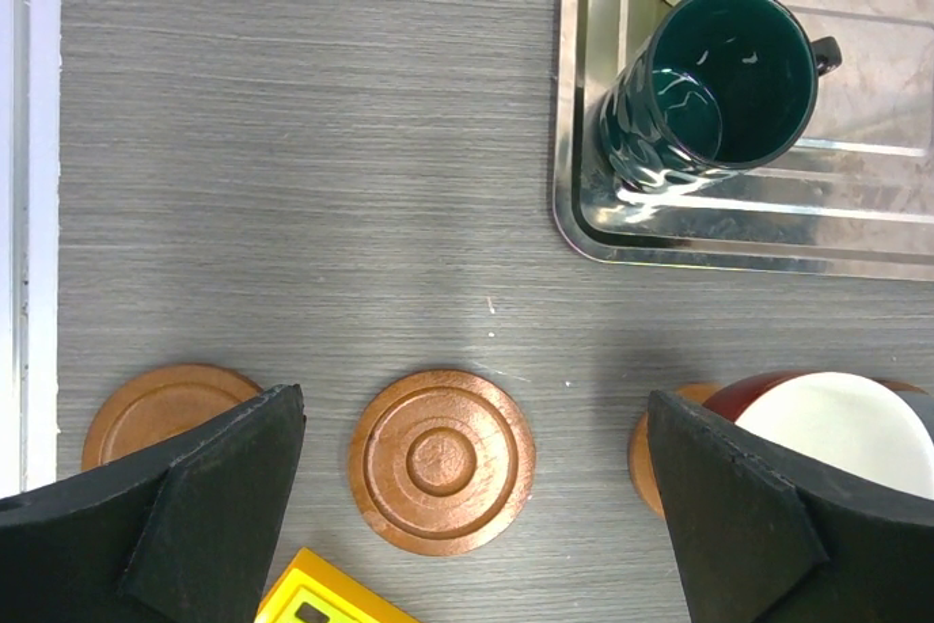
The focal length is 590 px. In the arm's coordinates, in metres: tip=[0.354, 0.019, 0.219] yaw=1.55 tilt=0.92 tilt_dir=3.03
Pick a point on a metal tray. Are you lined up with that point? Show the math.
Metal tray: pixel (904, 196)
Going straight down, the gripper lands at: (435, 373)
Offset right in the image: about 0.311 m
Offset up in the image: about 0.117 m
Image right, in the arm's axes = (cos(yaw), sin(yaw)) = (cos(1.55), sin(1.55)) = (0.021, 1.000)
Image up, in the arm's axes = (-sin(yaw), cos(yaw)) = (-1.000, 0.021)
Move = offset right * image right + offset up * image up = 0.311 * (0.021, 1.000) + 0.117 * (-1.000, 0.021) = (-0.110, 0.313) m
New position = tip + move = (0.354, 0.019) + (-0.110, 0.313) = (0.244, 0.332) m
Length of the move = sqrt((-0.110)^2 + 0.313^2) = 0.332 m
Lined up (within 0.02 m)? 0.332 >= 0.02, so no
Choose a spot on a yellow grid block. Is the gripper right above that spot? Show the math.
Yellow grid block: pixel (321, 614)
Going straight down, the gripper lands at: (435, 373)
Offset right in the image: about -0.061 m
Offset up in the image: about -0.128 m
Image right, in the arm's axes = (cos(yaw), sin(yaw)) = (cos(1.55), sin(1.55)) = (0.021, 1.000)
Image up, in the arm's axes = (-sin(yaw), cos(yaw)) = (-1.000, 0.021)
Move = offset right * image right + offset up * image up = -0.061 * (0.021, 1.000) + (-0.128) * (-1.000, 0.021) = (0.127, -0.064) m
New position = tip + move = (0.354, 0.019) + (0.127, -0.064) = (0.481, -0.045) m
Length of the move = sqrt(0.127^2 + (-0.064)^2) = 0.142 m
Lined up (within 0.02 m)? 0.142 >= 0.02, so no
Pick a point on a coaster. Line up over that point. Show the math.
Coaster: pixel (441, 455)
Going straight down, the gripper lands at: (435, 373)
Offset right in the image: about 0.004 m
Offset up in the image: about -0.048 m
Image right, in the arm's axes = (cos(yaw), sin(yaw)) = (cos(1.55), sin(1.55)) = (0.021, 1.000)
Image up, in the arm's axes = (-sin(yaw), cos(yaw)) = (-1.000, 0.021)
Move = offset right * image right + offset up * image up = 0.004 * (0.021, 1.000) + (-0.048) * (-1.000, 0.021) = (0.048, 0.003) m
New position = tip + move = (0.354, 0.019) + (0.048, 0.003) = (0.402, 0.022) m
Length of the move = sqrt(0.048^2 + 0.003^2) = 0.048 m
Lined up already (within 0.02 m)? 0.048 >= 0.02, so no
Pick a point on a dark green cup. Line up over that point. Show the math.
Dark green cup: pixel (709, 102)
Going straight down, the gripper lands at: (435, 373)
Offset right in the image: about 0.165 m
Offset up in the image: about 0.165 m
Image right, in the arm's axes = (cos(yaw), sin(yaw)) = (cos(1.55), sin(1.55)) = (0.021, 1.000)
Image up, in the arm's axes = (-sin(yaw), cos(yaw)) = (-1.000, 0.021)
Move = offset right * image right + offset up * image up = 0.165 * (0.021, 1.000) + 0.165 * (-1.000, 0.021) = (-0.162, 0.168) m
New position = tip + move = (0.354, 0.019) + (-0.162, 0.168) = (0.192, 0.187) m
Length of the move = sqrt((-0.162)^2 + 0.168^2) = 0.233 m
Lined up already (within 0.02 m)? 0.233 >= 0.02, so no
